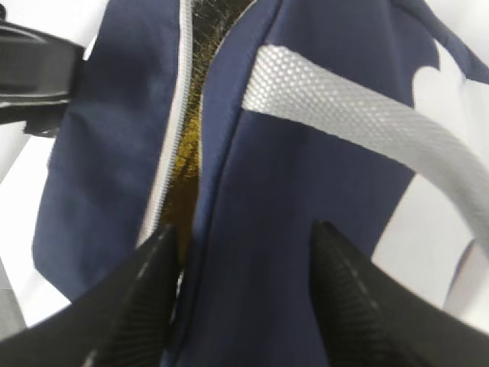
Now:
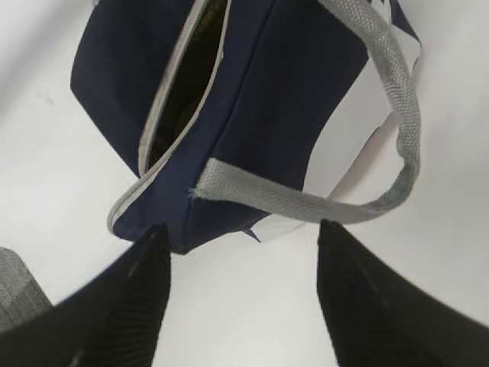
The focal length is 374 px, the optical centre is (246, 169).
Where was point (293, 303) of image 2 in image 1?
out of view
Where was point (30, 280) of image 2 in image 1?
out of view
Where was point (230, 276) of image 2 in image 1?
out of view
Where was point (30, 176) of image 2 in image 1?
hidden
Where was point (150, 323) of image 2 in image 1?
on the gripper
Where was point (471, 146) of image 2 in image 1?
out of view
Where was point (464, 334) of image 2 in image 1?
on the gripper
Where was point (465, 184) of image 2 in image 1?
out of view
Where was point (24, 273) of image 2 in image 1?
out of view
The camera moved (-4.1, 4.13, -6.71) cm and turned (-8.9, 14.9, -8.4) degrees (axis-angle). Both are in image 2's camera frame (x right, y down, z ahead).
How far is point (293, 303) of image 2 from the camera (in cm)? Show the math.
Match in image 1: out of view, so can't triangulate
Depth ~ 35.1 cm
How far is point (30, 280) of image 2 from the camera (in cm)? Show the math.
Match in image 1: out of view, so can't triangulate
Depth ~ 44.2 cm
